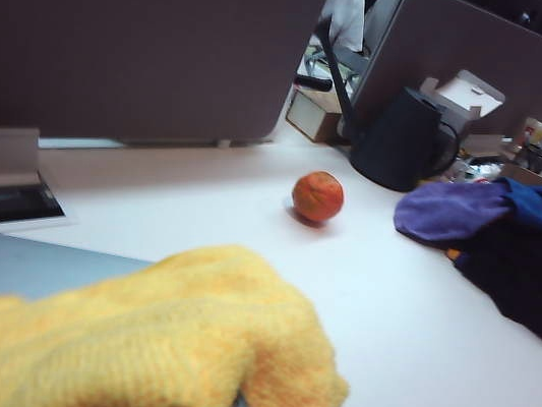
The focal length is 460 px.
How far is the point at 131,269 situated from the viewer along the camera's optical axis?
1.506ft

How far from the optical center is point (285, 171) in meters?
0.83

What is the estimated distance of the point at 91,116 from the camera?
0.61 metres

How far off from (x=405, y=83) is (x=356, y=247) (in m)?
0.46

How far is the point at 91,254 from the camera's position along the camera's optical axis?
0.46 meters

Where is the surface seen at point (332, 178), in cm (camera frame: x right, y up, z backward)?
(9.1, 3.7, -69.4)

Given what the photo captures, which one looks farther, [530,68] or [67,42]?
[530,68]

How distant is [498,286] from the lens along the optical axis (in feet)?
2.37

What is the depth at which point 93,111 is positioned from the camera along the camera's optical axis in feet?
1.99

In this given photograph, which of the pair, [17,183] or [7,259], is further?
[17,183]

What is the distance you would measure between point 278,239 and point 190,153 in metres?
0.23

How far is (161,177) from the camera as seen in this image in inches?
26.06

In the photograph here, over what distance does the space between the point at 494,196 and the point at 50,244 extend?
640 mm

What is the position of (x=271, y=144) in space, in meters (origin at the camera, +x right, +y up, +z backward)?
(0.000, 0.114, -0.905)

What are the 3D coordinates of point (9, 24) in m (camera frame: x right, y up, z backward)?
(-0.271, 0.185, -0.481)

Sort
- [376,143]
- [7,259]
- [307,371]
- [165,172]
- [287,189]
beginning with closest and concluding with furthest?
1. [307,371]
2. [7,259]
3. [165,172]
4. [287,189]
5. [376,143]

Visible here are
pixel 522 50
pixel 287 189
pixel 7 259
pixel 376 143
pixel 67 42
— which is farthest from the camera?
pixel 522 50

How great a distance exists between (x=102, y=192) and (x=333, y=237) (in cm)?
33.6

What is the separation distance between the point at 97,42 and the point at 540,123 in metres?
1.32

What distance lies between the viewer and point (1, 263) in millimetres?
408

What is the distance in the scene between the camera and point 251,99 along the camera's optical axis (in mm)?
771

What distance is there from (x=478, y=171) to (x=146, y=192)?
0.80 meters

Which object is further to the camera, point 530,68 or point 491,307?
point 530,68
